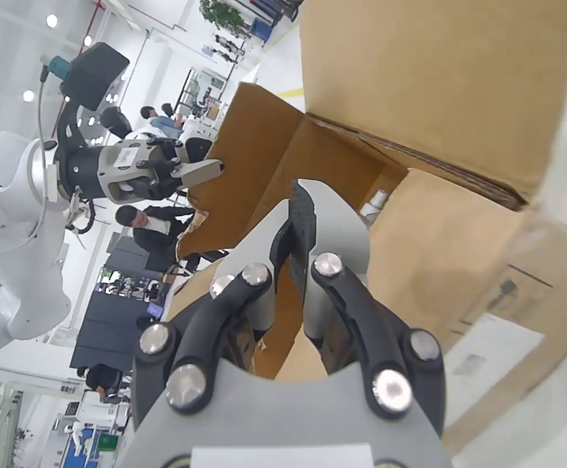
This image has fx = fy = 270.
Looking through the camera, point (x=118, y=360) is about 503 cm away.
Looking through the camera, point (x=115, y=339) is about 501 cm away.
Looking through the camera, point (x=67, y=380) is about 502 cm away.
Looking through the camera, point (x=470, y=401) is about 20 cm away.
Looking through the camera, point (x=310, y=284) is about 9 cm away.
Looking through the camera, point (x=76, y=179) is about 27 cm away.
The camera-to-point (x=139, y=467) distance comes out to 5 cm.
